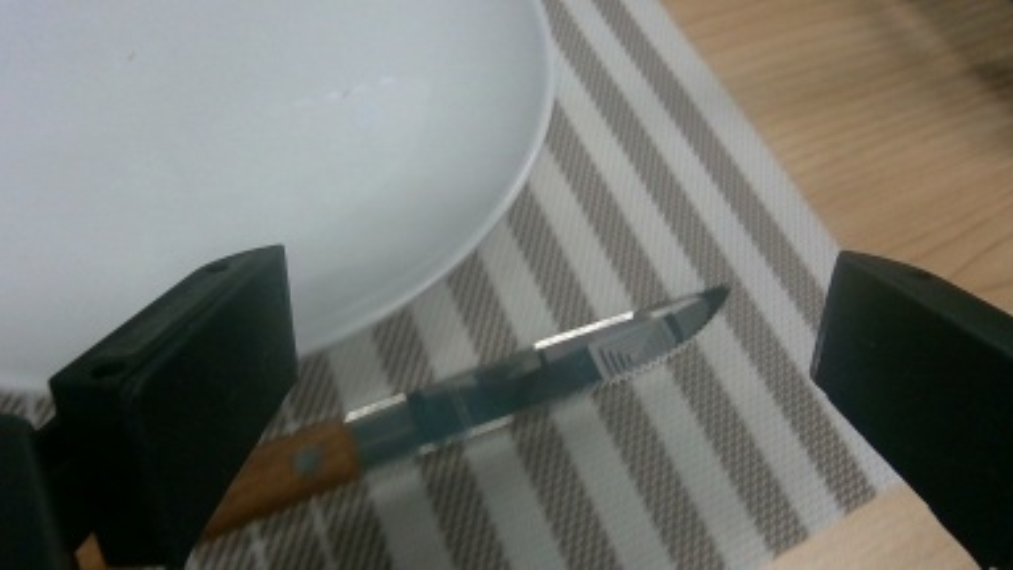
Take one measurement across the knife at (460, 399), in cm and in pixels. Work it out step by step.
Actual size ≈ 1.3 cm
Edges: (452, 379), (473, 433)
Apparent size = √((473 − 452)² + (433 − 379)²) = 58 px
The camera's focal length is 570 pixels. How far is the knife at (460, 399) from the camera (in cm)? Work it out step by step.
Depth = focal length × actual size / apparent size = 570 × 1.3 / 58 = 12.8 cm
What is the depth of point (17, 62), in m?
0.166
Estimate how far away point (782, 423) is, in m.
0.146
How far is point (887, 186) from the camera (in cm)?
18.8
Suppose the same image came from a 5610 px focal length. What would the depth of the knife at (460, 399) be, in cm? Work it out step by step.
Depth = focal length × actual size / apparent size = 5610 × 1.3 / 58 = 125.7 cm
